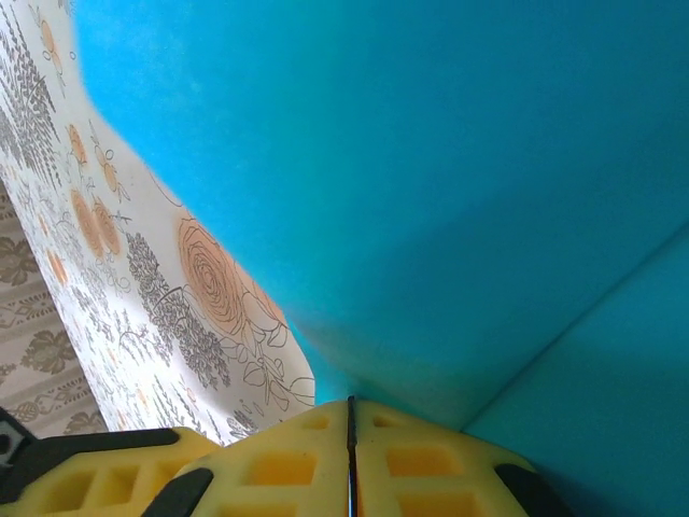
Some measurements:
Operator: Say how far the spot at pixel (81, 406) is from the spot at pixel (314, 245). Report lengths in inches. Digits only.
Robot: 28.7
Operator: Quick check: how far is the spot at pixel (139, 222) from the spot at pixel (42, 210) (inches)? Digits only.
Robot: 9.4
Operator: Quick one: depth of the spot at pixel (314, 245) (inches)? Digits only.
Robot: 3.1
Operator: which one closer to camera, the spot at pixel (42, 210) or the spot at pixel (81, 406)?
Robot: spot at pixel (42, 210)
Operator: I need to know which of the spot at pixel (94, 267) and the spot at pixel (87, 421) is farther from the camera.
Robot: spot at pixel (87, 421)
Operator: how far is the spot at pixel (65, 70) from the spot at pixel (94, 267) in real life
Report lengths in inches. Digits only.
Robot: 5.2
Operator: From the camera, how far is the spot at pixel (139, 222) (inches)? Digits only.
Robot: 6.4
